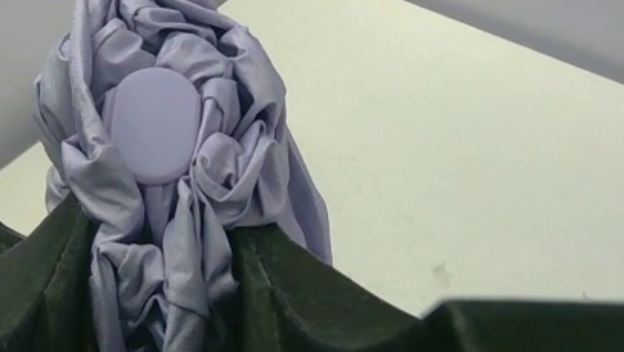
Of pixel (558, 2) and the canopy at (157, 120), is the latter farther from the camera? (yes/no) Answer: No.
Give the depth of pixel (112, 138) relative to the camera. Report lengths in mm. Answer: 102 mm.
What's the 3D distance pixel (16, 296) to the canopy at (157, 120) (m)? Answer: 0.037 m.
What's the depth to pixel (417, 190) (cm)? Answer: 64.5 cm.
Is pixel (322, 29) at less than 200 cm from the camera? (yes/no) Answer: Yes.
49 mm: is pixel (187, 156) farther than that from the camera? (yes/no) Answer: Yes.
